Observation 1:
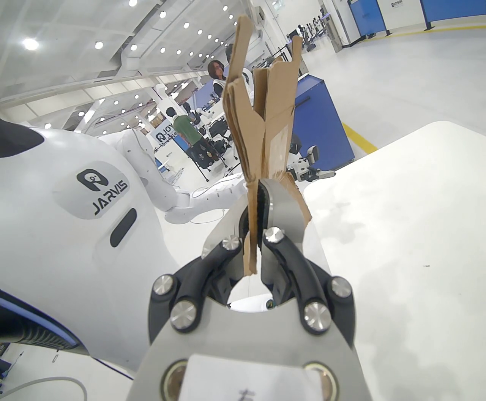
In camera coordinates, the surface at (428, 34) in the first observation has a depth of 2.95 m.
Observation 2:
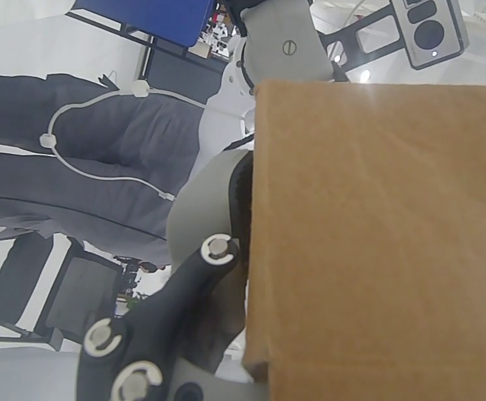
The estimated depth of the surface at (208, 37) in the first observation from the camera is 5.56 m.
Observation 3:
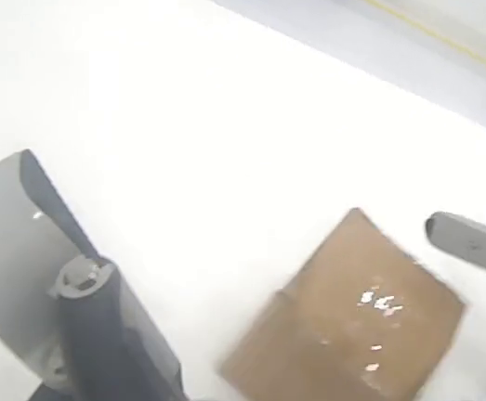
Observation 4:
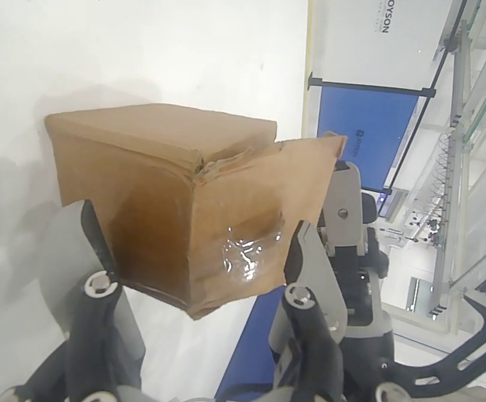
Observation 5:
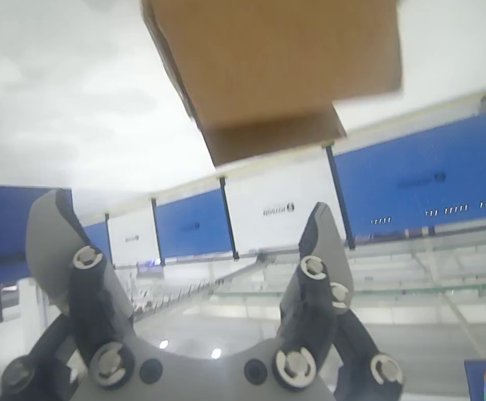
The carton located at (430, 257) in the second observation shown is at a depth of 0.06 m.
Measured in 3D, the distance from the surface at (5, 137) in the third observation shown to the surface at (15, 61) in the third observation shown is 0.08 m.
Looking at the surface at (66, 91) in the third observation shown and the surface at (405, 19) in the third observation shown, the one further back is the surface at (405, 19) in the third observation shown.
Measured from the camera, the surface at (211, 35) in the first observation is 5.55 m away.
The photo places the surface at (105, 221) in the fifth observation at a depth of 4.75 m.
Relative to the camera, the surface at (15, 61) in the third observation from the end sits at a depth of 0.36 m.
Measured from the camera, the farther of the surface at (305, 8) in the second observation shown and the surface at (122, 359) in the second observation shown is the surface at (305, 8) in the second observation shown.
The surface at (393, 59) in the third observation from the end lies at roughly 2.34 m from the camera.
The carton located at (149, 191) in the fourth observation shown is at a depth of 0.10 m.
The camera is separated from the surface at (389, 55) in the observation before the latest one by 2.89 m.
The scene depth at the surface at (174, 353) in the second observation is 0.07 m.
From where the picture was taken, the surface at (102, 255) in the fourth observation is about 0.09 m away.
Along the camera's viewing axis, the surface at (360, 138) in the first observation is 1.97 m out.
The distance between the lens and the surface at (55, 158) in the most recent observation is 0.33 m.
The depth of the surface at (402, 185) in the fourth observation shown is 6.02 m.
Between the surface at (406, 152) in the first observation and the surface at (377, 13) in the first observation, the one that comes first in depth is the surface at (406, 152) in the first observation.
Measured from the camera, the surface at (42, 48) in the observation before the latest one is 0.11 m away.
